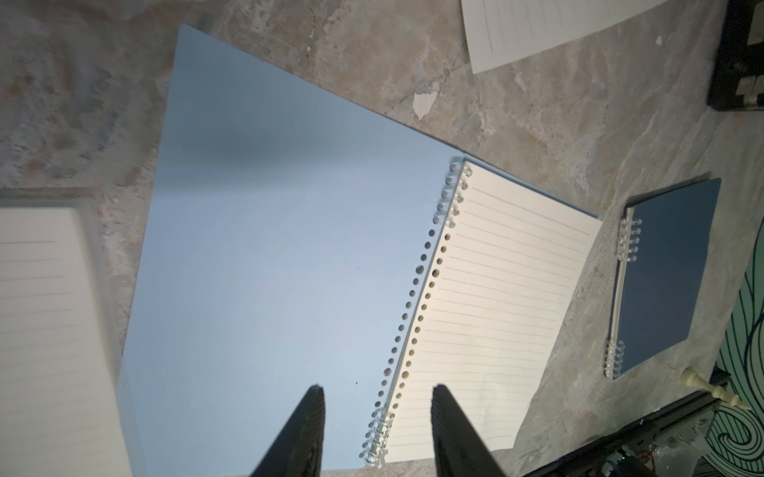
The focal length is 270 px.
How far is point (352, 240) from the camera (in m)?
0.19
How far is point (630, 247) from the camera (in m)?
0.29
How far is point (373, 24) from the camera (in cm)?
16.5
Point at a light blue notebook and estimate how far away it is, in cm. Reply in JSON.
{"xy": [268, 248], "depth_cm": 17.4}
